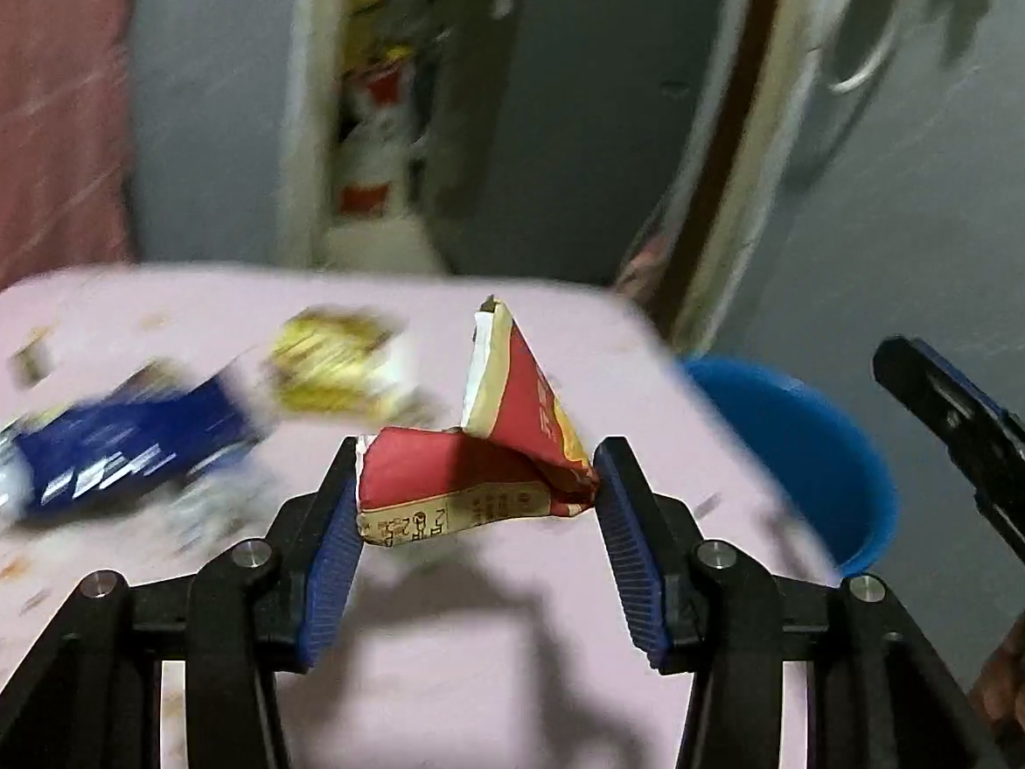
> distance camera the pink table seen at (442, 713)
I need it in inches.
5.0 in
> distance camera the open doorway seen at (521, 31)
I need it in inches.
36.7 in
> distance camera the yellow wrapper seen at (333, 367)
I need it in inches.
9.6 in
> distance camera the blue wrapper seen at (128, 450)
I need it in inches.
6.4 in
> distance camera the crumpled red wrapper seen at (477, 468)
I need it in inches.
4.2 in
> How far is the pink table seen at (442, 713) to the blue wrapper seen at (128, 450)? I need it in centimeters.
14.2 cm
